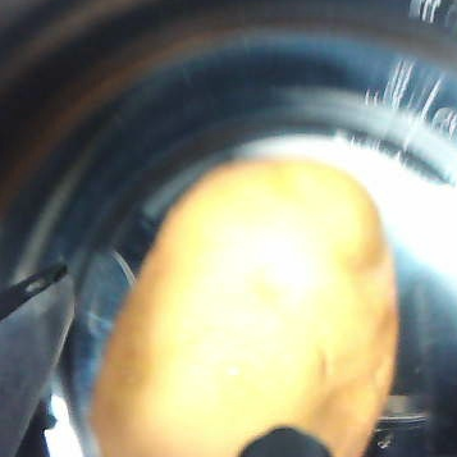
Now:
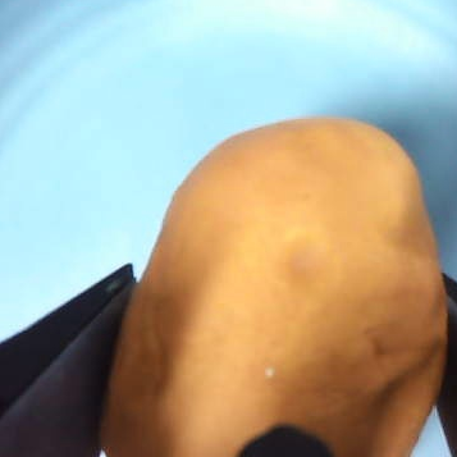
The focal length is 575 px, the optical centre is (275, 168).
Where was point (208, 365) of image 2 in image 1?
moved
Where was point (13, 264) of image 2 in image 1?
out of view
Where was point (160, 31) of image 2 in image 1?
out of view
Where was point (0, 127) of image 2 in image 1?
out of view
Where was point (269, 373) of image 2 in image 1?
moved
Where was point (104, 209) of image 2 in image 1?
out of view
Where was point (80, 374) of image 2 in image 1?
on the gripper
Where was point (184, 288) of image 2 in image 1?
moved
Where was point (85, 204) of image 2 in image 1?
out of view
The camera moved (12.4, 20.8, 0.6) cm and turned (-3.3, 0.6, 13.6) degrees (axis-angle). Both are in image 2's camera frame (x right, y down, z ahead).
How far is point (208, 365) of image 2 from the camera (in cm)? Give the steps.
In image 1: it moved, so can't triangulate
Depth: about 7.9 cm
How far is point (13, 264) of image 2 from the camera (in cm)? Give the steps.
In image 1: out of view, so can't triangulate
Depth: about 15.8 cm
